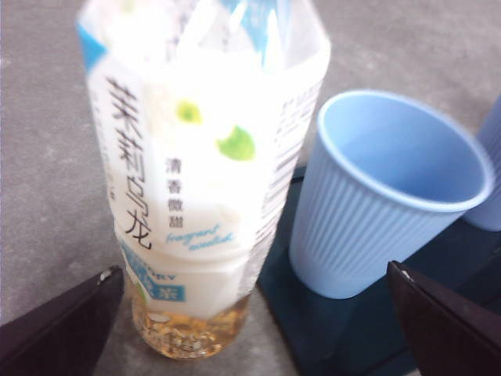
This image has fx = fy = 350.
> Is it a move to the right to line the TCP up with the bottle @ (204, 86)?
no
